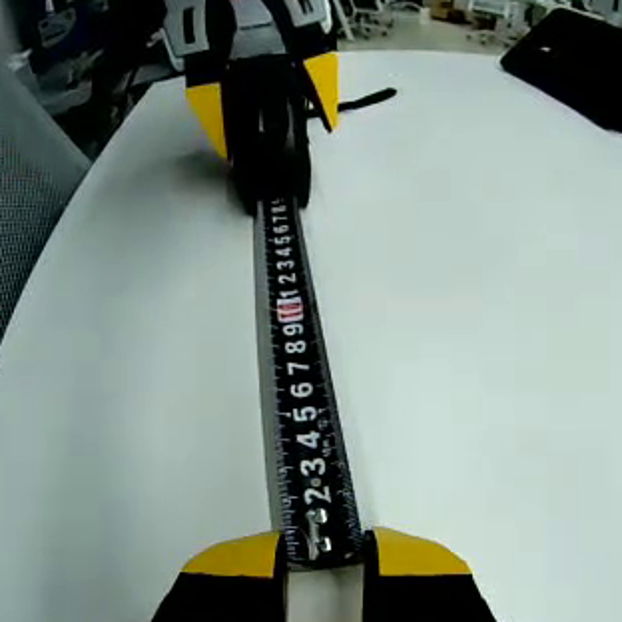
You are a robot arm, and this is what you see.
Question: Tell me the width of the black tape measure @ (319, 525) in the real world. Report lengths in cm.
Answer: Approx. 2.4 cm

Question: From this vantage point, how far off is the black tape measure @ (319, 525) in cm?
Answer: Approx. 11.7 cm

